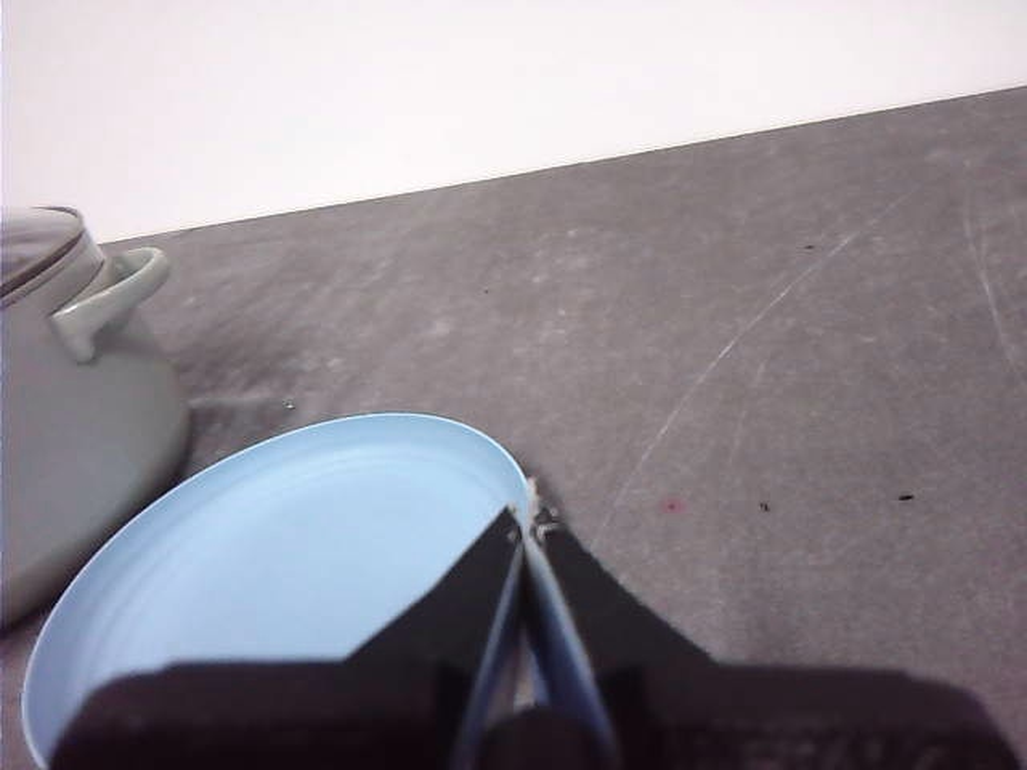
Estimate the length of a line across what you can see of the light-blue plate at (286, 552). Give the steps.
Real span ≈ 20.0 cm
Opposite edges: (36, 647), (519, 470)
Span in pixels = √((519 - 36)² + (647 - 470)²) = 514 px
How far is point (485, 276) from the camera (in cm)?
56.1
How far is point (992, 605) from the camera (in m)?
0.24
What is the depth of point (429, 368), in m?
0.46
